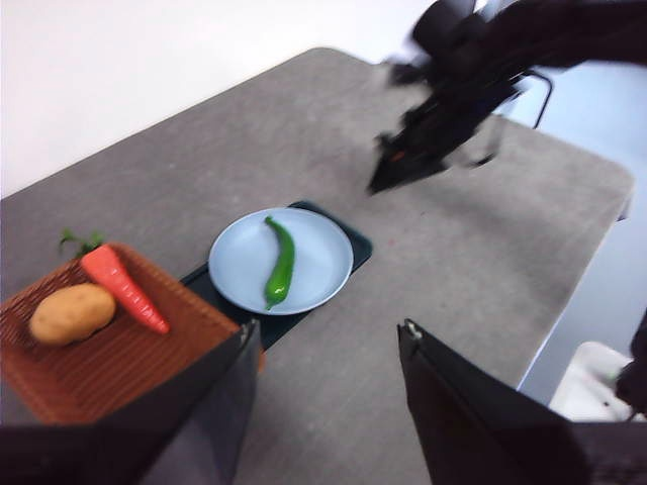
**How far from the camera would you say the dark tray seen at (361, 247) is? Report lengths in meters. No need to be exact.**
0.70 m

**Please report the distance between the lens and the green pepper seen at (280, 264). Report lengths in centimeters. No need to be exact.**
65 cm

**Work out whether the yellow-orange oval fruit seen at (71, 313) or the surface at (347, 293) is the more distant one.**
The surface at (347, 293)

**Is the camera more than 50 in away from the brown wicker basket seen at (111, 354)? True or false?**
False

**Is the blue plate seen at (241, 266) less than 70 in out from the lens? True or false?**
True

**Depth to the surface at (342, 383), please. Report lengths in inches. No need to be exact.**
22 in

